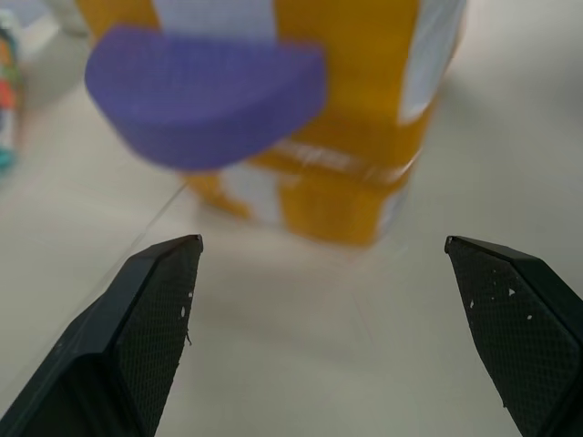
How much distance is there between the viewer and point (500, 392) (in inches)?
2.97

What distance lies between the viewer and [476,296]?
87mm

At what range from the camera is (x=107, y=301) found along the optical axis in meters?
0.065

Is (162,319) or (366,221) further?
(366,221)

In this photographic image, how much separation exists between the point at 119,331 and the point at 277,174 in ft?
0.475

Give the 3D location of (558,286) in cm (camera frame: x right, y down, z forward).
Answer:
(5.1, 1.3, 6.8)

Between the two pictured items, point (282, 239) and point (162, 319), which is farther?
point (282, 239)

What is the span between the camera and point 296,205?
21.8 centimetres

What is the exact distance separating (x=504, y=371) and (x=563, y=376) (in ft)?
0.054

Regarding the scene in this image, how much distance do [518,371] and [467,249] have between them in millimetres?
30

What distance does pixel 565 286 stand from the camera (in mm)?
68

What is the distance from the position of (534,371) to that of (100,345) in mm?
77

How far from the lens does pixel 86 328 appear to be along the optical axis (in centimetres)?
6.0

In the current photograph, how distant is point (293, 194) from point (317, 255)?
0.056 metres

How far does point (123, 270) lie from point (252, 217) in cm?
18.2

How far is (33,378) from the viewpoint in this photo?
0.178 feet

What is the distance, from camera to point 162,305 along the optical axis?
0.074 meters

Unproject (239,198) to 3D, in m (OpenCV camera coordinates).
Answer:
(-0.034, -0.015, 0.236)

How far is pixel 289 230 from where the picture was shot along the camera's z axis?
253 mm

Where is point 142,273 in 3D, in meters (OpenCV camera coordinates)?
(-0.030, 0.011, 0.071)
